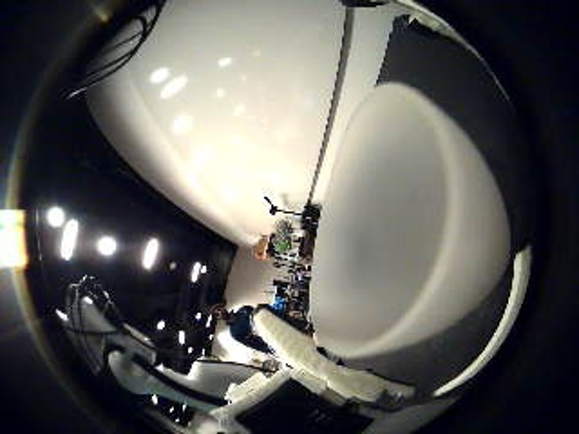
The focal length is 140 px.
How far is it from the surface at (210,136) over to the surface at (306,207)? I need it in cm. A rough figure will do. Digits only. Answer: 106
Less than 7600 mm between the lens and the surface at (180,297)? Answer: Yes
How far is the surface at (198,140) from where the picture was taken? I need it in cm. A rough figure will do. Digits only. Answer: 89
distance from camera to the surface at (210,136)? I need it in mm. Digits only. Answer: 849
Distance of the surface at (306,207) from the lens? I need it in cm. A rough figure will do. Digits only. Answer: 139
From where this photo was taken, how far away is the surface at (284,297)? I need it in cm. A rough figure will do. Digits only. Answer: 514
